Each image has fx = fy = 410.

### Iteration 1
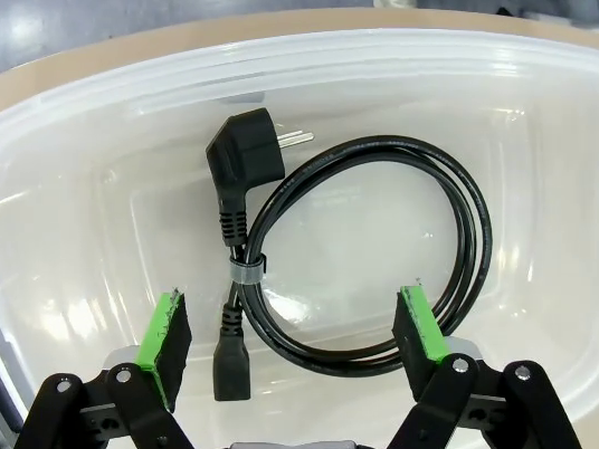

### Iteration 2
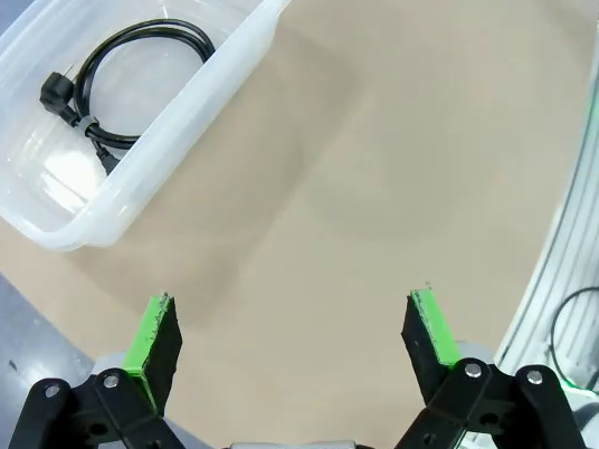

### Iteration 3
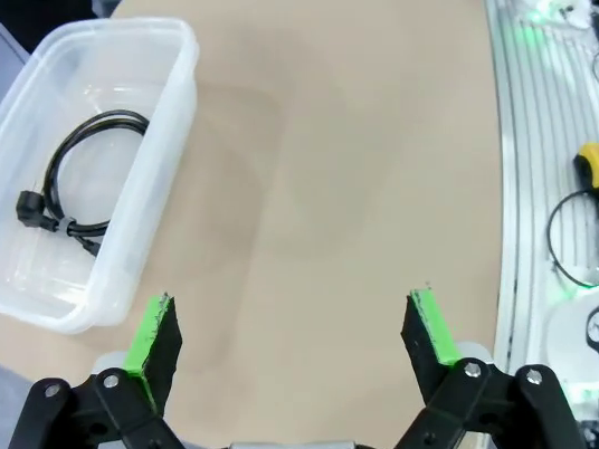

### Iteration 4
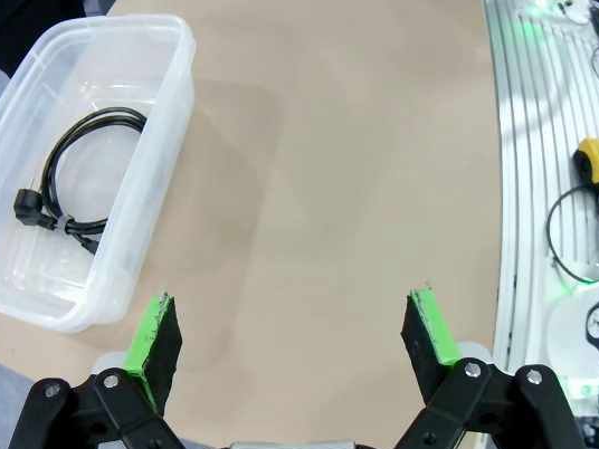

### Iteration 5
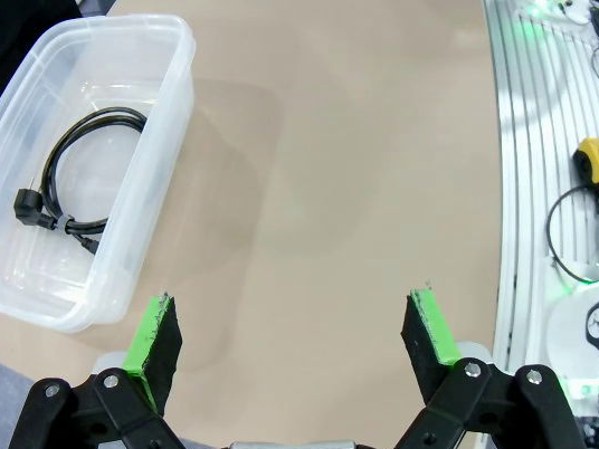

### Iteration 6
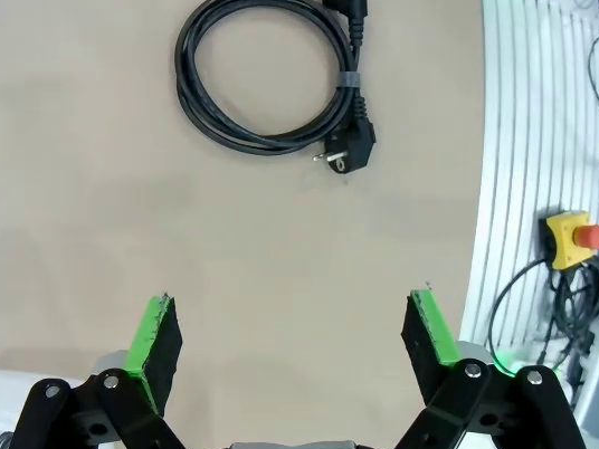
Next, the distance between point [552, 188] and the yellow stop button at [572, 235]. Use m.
0.091
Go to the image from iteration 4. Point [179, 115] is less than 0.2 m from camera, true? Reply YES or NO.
NO
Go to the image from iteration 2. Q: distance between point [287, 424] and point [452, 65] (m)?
0.437
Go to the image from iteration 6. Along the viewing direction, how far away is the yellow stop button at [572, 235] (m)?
0.523
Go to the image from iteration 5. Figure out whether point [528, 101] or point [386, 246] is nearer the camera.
point [386, 246]
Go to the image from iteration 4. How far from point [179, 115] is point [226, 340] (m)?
0.240
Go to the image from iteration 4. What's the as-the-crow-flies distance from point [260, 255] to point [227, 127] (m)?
0.161
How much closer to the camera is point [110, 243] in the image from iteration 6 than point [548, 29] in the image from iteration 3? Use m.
0.425
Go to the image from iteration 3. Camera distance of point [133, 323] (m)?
0.384
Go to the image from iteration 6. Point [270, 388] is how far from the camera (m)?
0.376
